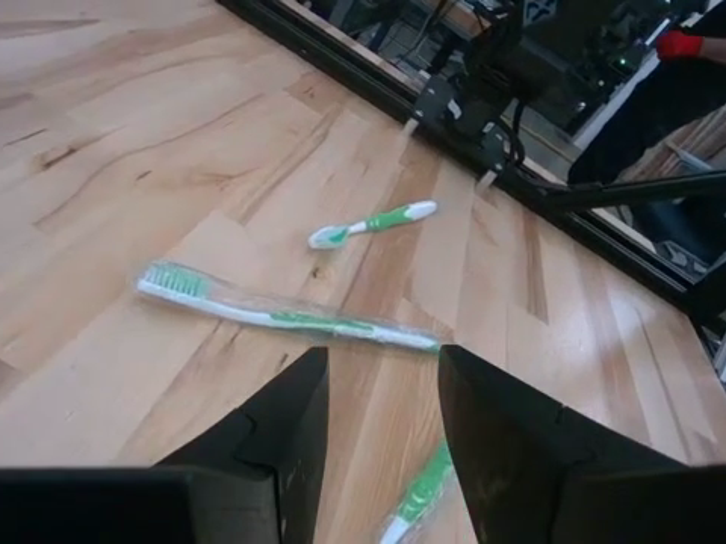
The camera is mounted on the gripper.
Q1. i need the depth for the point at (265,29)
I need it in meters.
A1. 0.56

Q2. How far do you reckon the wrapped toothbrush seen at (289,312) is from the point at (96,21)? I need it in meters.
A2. 0.31

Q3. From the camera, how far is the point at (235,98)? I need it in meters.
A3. 0.42

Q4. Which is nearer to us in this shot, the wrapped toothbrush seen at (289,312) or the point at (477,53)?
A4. wrapped toothbrush seen at (289,312)

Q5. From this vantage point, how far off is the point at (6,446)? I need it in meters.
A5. 0.16

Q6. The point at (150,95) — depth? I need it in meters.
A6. 0.35

